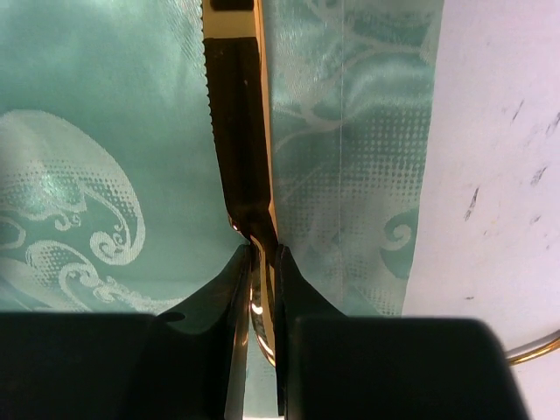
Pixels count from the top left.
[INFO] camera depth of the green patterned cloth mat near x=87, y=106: 12.1 centimetres.
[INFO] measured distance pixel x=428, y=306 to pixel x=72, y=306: 18.3 centimetres.
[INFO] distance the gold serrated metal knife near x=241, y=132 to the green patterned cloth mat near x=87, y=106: 5.8 centimetres.
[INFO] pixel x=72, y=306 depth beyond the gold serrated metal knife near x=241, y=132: 6.6 centimetres.
